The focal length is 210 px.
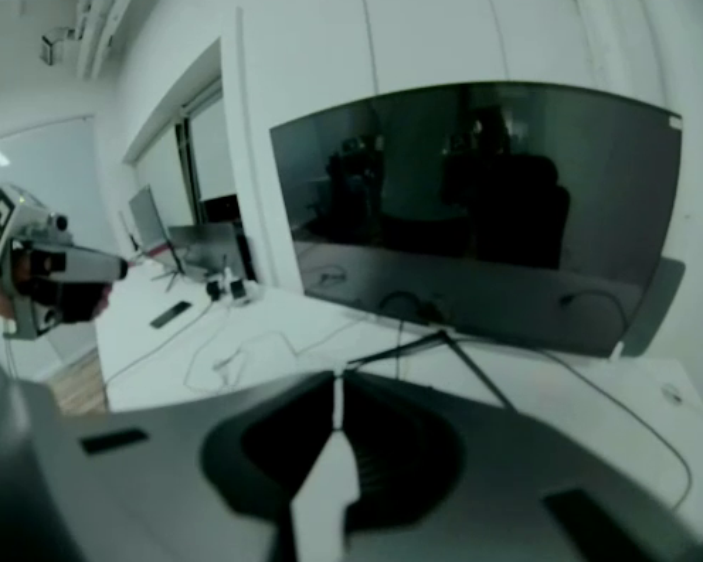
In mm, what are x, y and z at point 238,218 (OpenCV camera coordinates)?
(-623, -342, 1055)

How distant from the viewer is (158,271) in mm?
1047

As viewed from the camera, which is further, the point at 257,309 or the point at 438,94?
the point at 257,309

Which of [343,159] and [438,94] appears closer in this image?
[438,94]

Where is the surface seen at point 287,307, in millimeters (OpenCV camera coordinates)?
(-199, 85, 640)

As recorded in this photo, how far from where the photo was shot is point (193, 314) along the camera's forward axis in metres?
0.62

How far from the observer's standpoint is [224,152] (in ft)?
2.96

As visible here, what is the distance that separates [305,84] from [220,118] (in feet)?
2.45

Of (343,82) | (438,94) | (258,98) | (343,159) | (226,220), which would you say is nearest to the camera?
(438,94)

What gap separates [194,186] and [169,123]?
56.2cm

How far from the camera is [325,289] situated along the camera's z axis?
1.467 feet

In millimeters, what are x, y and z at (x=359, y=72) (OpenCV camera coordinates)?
(28, -507, 386)

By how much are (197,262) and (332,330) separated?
35.67 inches

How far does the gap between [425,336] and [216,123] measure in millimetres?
1378

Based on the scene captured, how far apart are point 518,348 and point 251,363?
1.959 feet

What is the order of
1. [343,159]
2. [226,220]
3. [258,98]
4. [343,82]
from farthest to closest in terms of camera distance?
1. [226,220]
2. [258,98]
3. [343,82]
4. [343,159]

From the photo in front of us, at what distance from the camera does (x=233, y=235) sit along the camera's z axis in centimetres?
70.4

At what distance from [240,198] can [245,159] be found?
6.16 inches

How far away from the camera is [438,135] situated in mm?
213

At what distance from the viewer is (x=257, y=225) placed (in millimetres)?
735

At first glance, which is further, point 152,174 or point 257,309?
point 152,174

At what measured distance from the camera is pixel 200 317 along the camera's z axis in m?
0.61

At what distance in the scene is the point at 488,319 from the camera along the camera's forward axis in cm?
30.6
